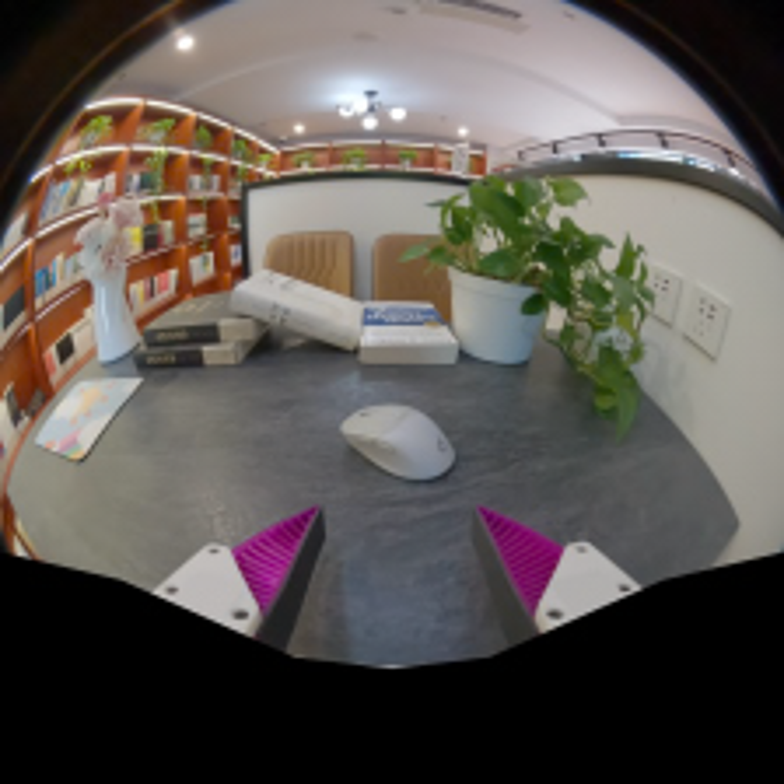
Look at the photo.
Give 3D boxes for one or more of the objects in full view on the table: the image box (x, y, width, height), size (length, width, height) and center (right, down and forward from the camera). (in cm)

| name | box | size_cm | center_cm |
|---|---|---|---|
| white computer mouse | [340, 406, 115, 74] | [9.9, 4.7, 3.8] | [0.4, 4.6, 26.7] |

